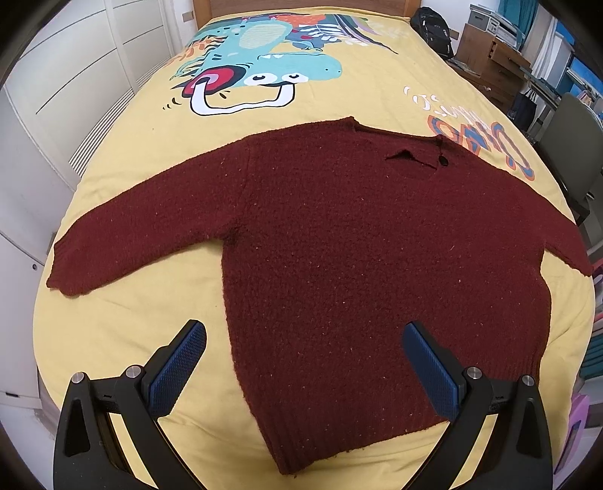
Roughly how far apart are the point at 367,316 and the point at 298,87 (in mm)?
535

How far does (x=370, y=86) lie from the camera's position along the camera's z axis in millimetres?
482

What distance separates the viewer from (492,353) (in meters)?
0.204

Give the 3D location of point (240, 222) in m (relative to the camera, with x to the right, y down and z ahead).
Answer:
(-0.074, -0.039, 0.265)

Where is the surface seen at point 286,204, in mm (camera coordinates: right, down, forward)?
(-21, -64, 286)

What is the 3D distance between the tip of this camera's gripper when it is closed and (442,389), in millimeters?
85

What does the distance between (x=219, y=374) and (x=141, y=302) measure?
0.139 metres

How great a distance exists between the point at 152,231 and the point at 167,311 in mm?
114

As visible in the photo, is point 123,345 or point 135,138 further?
point 135,138

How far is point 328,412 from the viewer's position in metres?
0.196

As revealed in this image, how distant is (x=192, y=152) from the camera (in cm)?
35.6

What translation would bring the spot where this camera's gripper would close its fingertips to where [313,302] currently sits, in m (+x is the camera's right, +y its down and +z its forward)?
(0.011, 0.015, 0.111)

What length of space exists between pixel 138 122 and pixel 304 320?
0.652 meters

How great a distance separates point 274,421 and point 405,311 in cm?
18.4

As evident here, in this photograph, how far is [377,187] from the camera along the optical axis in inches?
11.76

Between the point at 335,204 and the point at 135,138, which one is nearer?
the point at 335,204

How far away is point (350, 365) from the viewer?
0.216 meters

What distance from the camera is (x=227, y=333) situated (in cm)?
23.0

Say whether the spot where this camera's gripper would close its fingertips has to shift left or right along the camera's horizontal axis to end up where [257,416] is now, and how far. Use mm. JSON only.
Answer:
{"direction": "left", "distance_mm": 47}

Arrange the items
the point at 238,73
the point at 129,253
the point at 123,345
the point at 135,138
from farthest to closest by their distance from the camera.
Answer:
the point at 238,73 → the point at 135,138 → the point at 129,253 → the point at 123,345

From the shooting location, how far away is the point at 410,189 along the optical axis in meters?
0.301

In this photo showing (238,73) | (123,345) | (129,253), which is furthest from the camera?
(238,73)

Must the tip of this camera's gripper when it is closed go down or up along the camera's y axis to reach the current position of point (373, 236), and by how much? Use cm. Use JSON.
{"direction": "up", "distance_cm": 5.8}

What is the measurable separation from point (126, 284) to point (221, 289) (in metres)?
0.153

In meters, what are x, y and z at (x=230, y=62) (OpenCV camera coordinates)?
(-0.253, -0.668, 0.567)

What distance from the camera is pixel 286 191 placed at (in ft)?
0.961

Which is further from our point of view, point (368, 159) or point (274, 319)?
point (368, 159)
